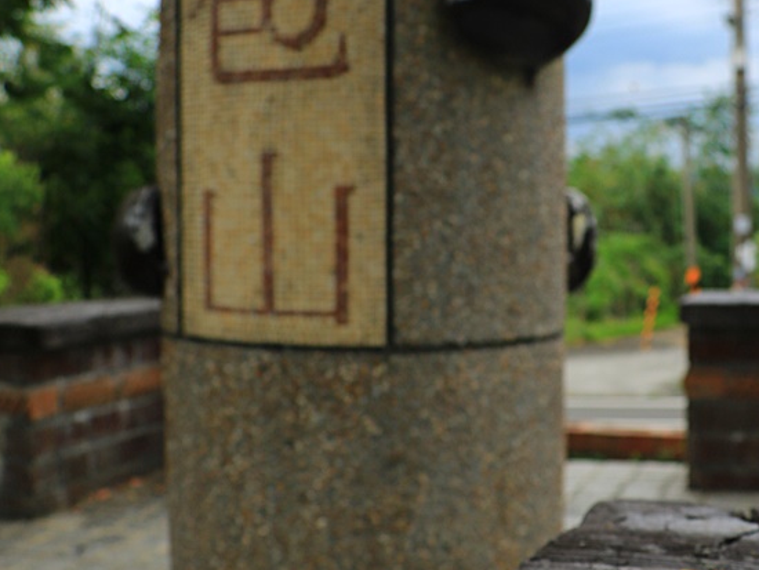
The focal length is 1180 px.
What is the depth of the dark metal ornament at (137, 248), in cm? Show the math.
Edges: (139, 188), (147, 296)
Actual span ≈ 30.7 cm
Span in the image = √((147 − 139)² + (296 − 188)²) = 108 px
Depth = focal length × actual span / span in the image = 1180 × 30.7 / 108 = 335.4 cm
